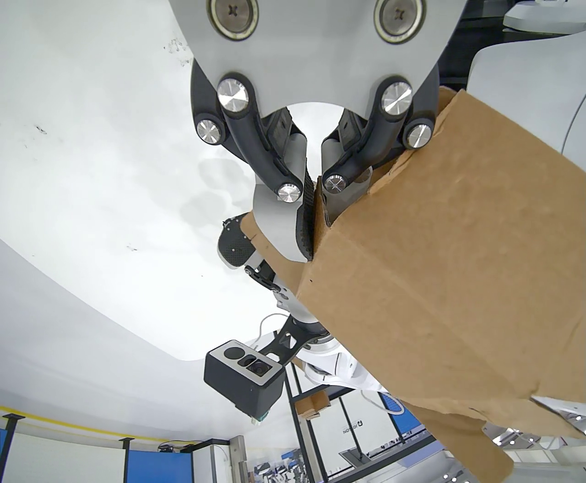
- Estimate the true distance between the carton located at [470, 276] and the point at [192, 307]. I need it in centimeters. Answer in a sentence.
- Going straight from the carton located at [470, 276] to the point at [192, 307] covers 47.2 cm.
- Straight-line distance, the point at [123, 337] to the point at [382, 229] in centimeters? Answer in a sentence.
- The actual distance between the point at [123, 337] and the point at [382, 229] is close to 190.3 cm.
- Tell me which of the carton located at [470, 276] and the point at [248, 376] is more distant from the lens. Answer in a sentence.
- When the carton located at [470, 276] and the point at [248, 376] are compared by camera distance, the farther is the point at [248, 376].
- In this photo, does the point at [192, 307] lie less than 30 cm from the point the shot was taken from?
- No
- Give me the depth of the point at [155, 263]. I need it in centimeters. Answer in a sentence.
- The distance between the lens and the point at [155, 263] is 34.8 cm.
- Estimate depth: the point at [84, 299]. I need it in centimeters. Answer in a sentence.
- The estimated depth of the point at [84, 299] from the camera is 34.3 cm.
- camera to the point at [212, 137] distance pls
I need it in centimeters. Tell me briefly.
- The point at [212, 137] is at a depth of 7.0 cm.
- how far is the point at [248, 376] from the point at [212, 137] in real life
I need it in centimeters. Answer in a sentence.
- As the crow flies, the point at [212, 137] to the point at [248, 376] is 17.1 cm.
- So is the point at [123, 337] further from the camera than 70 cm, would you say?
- Yes
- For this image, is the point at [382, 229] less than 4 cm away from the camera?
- No
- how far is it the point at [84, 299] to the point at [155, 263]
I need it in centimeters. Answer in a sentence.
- Measured in 3D, the distance from the point at [84, 299] to the point at [155, 263] is 14.3 cm.
